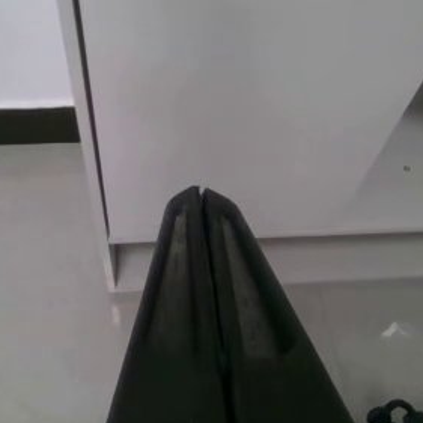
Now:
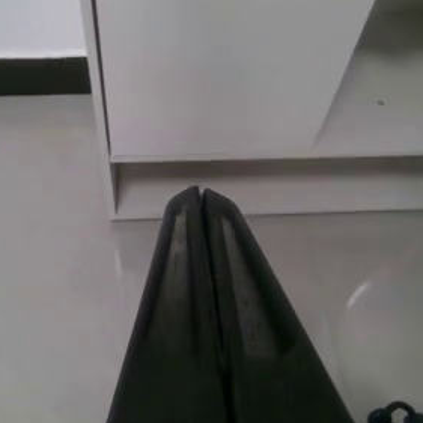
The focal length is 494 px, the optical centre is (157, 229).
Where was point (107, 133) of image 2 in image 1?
[102, 219]
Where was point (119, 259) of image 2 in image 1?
[117, 340]
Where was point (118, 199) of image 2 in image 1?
[117, 271]
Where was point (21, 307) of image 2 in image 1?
[8, 398]
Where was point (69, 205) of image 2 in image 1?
[63, 275]
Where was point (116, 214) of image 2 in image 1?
[115, 287]
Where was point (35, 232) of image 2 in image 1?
[24, 307]
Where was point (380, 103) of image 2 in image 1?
[408, 170]
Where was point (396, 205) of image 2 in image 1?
[422, 275]
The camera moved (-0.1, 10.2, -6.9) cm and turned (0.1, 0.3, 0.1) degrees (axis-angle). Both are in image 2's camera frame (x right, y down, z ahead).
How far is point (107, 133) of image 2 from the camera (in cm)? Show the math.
Same point in image 1: (102, 219)
Lens distortion: small
Corrected for the turn = (102, 219) rotated by (-0.1, -0.3, -0.1) degrees = (99, 220)
Parallax in y = 220 - 133 = 87 px
Pixels from centre = 220 - 229 = -9 px
Depth = (focal length * move down - pixels from centre * move ahead) / parallax = (494 * 10.2 - (-9) * (-6.9)) / 87 = (5038.8 - 62.1) / 87 = 4976.7 / 87 = 57.2 cm
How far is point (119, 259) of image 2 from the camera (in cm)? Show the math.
Same point in image 1: (117, 340)
Lens distortion: small
Corrected for the turn = (117, 340) rotated by (-0.1, -0.3, -0.1) degrees = (115, 341)
Parallax in y = 341 - 259 = 82 px
Pixels from centre = 341 - 229 = 112 px
Depth = (focal length * move down - pixels from centre * move ahead) / parallax = (494 * 10.2 - 112 * (-6.9)) / 82 = (5038.8 - (-772.8)) / 82 = 5811.6 / 82 = 70.9 cm
